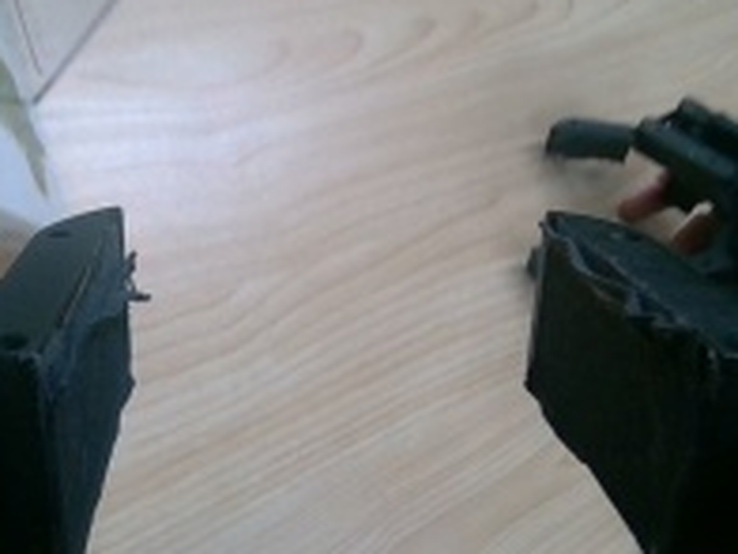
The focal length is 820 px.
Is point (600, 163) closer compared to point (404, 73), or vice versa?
point (404, 73)

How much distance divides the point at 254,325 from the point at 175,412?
48mm

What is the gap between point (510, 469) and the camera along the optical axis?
388 mm

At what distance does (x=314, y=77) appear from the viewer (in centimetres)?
36.3

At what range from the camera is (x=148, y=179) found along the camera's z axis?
11.97 inches

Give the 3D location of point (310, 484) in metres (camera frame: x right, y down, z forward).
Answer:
(-0.024, 0.081, 0.322)

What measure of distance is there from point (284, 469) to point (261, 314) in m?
0.061

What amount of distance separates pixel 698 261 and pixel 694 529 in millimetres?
340

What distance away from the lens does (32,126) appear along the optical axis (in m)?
0.256

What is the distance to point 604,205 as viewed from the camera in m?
0.469

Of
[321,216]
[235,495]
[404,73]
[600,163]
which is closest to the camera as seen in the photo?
[235,495]

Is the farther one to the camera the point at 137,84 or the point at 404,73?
the point at 404,73

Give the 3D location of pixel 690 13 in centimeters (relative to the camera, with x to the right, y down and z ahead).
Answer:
(20.8, -17.3, 56.6)

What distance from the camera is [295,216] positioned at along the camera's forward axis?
1.125 ft

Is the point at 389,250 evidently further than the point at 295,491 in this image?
Yes

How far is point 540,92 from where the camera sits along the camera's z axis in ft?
1.494

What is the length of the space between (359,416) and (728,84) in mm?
381

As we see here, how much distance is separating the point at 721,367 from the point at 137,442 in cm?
24.2

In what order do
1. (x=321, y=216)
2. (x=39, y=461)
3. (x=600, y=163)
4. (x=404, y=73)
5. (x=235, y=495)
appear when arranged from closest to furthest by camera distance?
(x=39, y=461) < (x=235, y=495) < (x=321, y=216) < (x=404, y=73) < (x=600, y=163)

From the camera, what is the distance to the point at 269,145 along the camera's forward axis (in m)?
0.341

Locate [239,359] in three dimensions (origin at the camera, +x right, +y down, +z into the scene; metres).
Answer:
(-0.051, 0.032, 0.313)

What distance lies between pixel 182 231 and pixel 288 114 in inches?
3.01

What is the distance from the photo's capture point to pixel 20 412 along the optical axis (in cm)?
6.9
